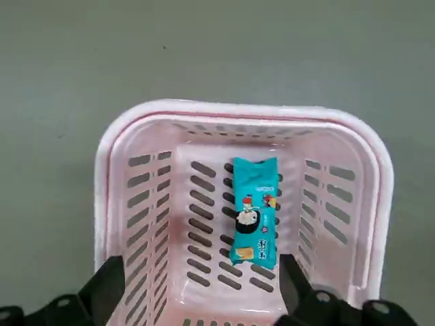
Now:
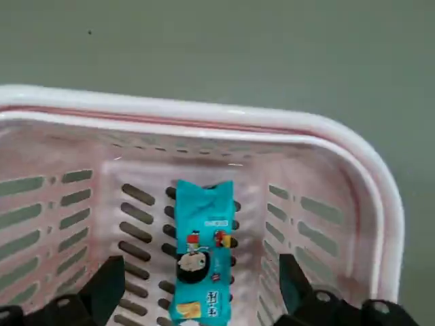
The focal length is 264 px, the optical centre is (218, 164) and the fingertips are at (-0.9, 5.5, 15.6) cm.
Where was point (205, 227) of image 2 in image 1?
[256, 192]
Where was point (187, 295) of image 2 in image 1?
[243, 242]
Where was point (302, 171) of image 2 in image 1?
[329, 147]
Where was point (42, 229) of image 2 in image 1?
[150, 189]
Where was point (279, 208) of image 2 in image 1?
[313, 176]
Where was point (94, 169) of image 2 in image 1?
[172, 150]
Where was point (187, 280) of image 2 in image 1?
[243, 231]
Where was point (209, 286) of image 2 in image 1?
[260, 236]
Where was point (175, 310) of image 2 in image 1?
[234, 253]
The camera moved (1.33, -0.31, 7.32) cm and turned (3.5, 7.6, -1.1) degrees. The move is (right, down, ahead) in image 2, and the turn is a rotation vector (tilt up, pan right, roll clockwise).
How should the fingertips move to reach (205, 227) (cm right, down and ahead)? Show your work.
Match in image 1: (256, 192)
Lens distortion: small
Corrected for the turn = (256, 192) rotated by (-3.5, -7.6, 1.1) degrees = (220, 208)
Disparity in y = 208 - 227 = -19 px
Pixels from centre = 208 - 164 = 44 px
Depth = (focal length * move down - pixels from centre * move ahead) / disparity = (264 * (-0.31) - 44 * 7.32) / (-19) = (-81.84 - 322.08) / (-19) = -403.92 / (-19) = 21.3 cm
Right of the camera = (x - centre x) * depth / focal length = (205 - 218) * 21.3 / 264 = -1.0 cm
Down from the camera = (y - centre y) * depth / focal length = (227 - 164) * 21.3 / 264 = 5.1 cm
Offset = (right, down, depth) - fingertips = (-1.0, 5.1, 21.3) - (-0.9, 5.5, 15.6) = (-0.1, -0.4, 5.7) cm
Between the fingers? no
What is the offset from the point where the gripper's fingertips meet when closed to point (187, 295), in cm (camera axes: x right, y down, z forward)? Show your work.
Match in image 1: (243, 242)
Lens distortion: small
Corrected for the turn = (243, 242) rotated by (-3.5, -7.6, 1.1) degrees = (206, 260)
Disparity in y = 260 - 295 = -35 px
Pixels from centre = 260 - 164 = 96 px
Depth = (focal length * move down - pixels from centre * move ahead) / disparity = (264 * (-0.31) - 96 * 7.32) / (-35) = (-81.84 - 702.72) / (-35) = -784.56 / (-35) = 22.4 cm
Right of the camera = (x - centre x) * depth / focal length = (187 - 218) * 22.4 / 264 = -2.6 cm
Down from the camera = (y - centre y) * depth / focal length = (295 - 164) * 22.4 / 264 = 11.1 cm
Offset = (right, down, depth) - fingertips = (-2.6, 11.1, 22.4) - (-0.9, 5.5, 15.6) = (-1.7, 5.6, 6.8) cm
Between the fingers? no
